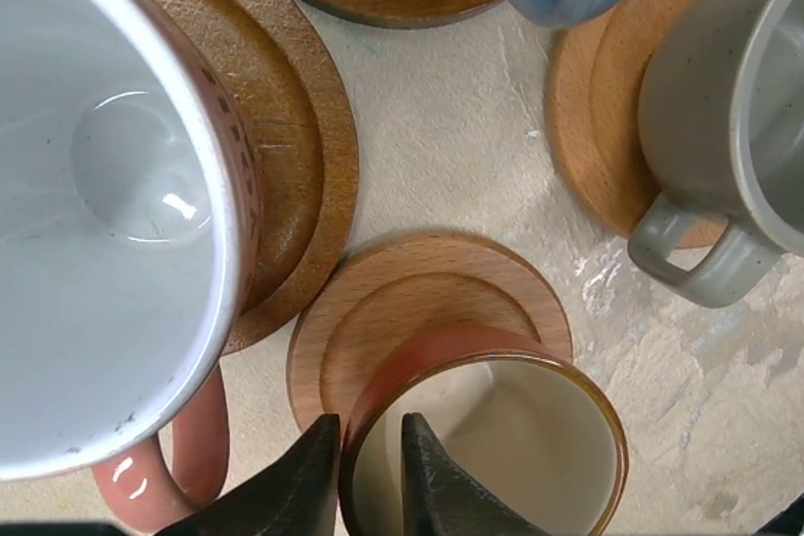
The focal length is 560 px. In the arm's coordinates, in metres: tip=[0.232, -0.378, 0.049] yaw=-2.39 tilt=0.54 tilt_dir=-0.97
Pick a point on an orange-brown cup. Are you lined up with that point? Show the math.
Orange-brown cup: at (517, 416)
Spot straight below the gripper: (367, 387)
Offset right in the picture: about 0.044 m
Offset up in the picture: about -0.004 m
Picture right, in the arm's axes = (cos(yaw), sin(yaw)) = (cos(-2.39), sin(-2.39)) = (-0.731, -0.683)
Picture up, in the arm's axes = (-sin(yaw), cos(yaw)) = (0.683, -0.731)
Move = offset right * picture right + offset up * picture up = 0.044 * (-0.731, -0.683) + (-0.004) * (0.683, -0.731) = (-0.035, -0.027) m
New position = tip + move = (0.232, -0.378) + (-0.035, -0.027) = (0.197, -0.405) m
Length of the move = sqrt((-0.035)^2 + (-0.027)^2) = 0.044 m
Lined up (within 0.02 m)? 0.044 >= 0.02, so no
